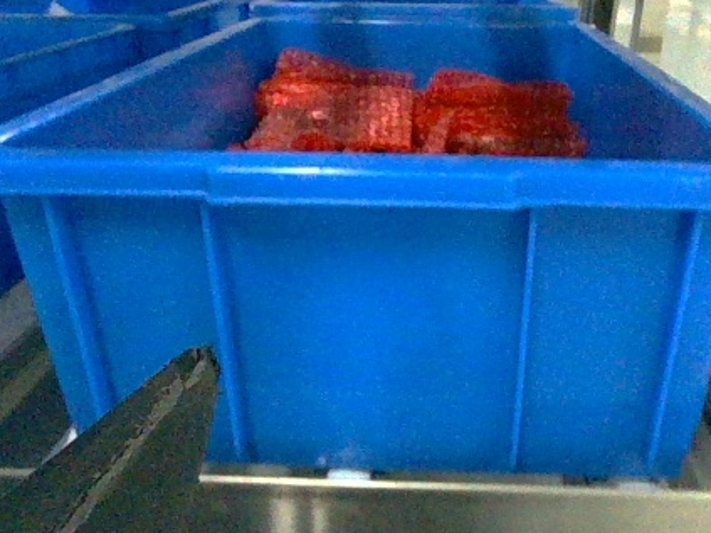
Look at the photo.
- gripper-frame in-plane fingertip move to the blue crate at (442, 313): left: 0.3 cm, down: 11.3 cm
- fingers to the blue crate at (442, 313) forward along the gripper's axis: 15.3 cm
